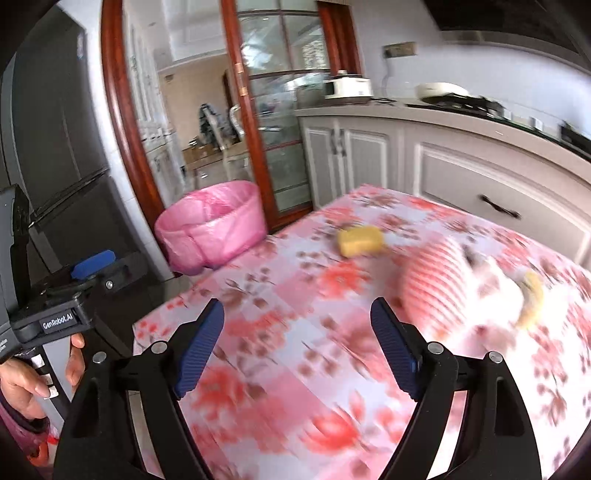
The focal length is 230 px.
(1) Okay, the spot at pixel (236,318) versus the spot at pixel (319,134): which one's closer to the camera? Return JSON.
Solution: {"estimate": "spot at pixel (236,318)"}
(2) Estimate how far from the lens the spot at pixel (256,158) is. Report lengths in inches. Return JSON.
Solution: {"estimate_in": 52.4}
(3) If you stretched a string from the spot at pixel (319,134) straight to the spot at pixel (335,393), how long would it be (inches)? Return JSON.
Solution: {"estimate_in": 45.2}
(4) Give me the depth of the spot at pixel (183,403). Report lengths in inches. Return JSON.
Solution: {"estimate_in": 7.2}
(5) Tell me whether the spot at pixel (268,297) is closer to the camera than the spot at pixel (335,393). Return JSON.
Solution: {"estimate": false}
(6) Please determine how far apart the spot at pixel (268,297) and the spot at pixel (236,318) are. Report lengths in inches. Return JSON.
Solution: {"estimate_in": 2.1}
